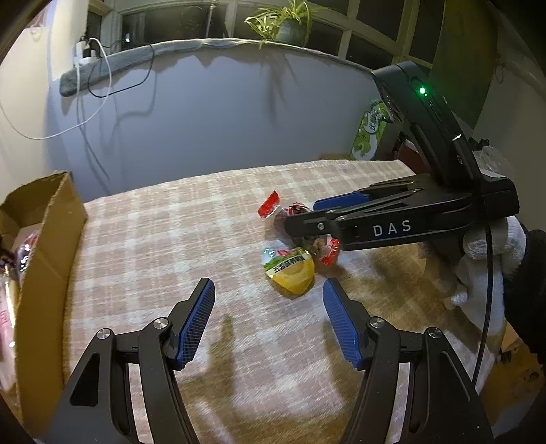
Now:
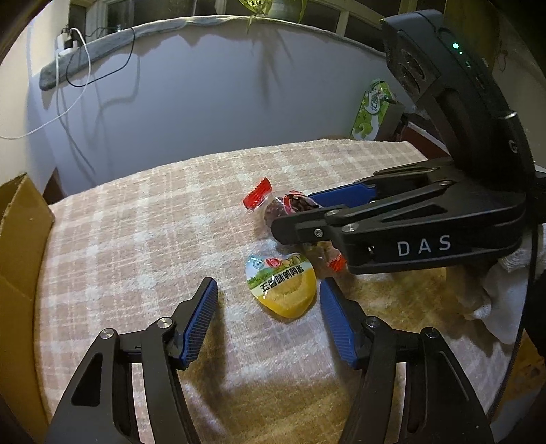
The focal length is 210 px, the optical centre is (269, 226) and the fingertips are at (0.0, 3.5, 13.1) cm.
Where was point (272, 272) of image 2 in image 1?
[281, 259]
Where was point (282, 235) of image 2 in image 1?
[293, 230]
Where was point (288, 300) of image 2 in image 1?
[293, 279]
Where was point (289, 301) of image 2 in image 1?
[295, 279]
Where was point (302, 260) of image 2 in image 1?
[303, 252]
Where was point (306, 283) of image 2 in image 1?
[307, 268]
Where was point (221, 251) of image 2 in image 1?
[242, 246]
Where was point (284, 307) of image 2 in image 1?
[290, 284]
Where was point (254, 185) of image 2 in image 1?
[266, 197]
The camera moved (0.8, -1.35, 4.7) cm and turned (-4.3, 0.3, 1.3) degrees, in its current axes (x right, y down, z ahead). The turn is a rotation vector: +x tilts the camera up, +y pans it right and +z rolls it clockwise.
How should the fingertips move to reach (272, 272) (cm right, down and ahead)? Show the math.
In image 1: (281, 259)
Lens distortion: small
With the camera's turn undone = (281, 259) rotated by (4.3, -0.3, -1.3) degrees = (280, 243)
Parallax in y = 243 - 272 = -29 px
Pixels from centre = 243 - 226 = 17 px
Depth = (focal length * move down - pixels from centre * move ahead) / parallax = (210 * (-1.35) - 17 * 4.7) / (-29) = (-283.5 - 79.9) / (-29) = -363.4 / (-29) = 12.5 cm
Right of the camera = (x - centre x) * depth / focal length = (272 - 269) * 12.5 / 210 = 0.2 cm
Down from the camera = (y - centre y) * depth / focal length = (272 - 226) * 12.5 / 210 = 2.7 cm
Offset = (right, down, depth) - fingertips = (0.2, 2.7, 12.5) - (0.0, 3.5, 13.1) = (0.2, -0.8, -0.6) cm
Is that point where the fingertips would close? yes
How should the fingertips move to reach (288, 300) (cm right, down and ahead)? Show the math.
In image 1: (293, 279)
Lens distortion: small
With the camera's turn undone = (293, 279) rotated by (4.3, -0.3, -1.3) degrees = (293, 262)
Parallax in y = 262 - 300 = -38 px
Pixels from centre = 262 - 226 = 36 px
Depth = (focal length * move down - pixels from centre * move ahead) / parallax = (210 * (-1.35) - 36 * 4.7) / (-38) = (-283.5 - 169.2) / (-38) = -452.7 / (-38) = 11.9 cm
Right of the camera ~ 1.1 cm
Down from the camera ~ 4.4 cm
Offset = (right, down, depth) - fingertips = (1.1, 4.4, 11.9) - (0.0, 3.5, 13.1) = (1.1, 0.9, -1.2) cm
Is that point where the fingertips would close? yes
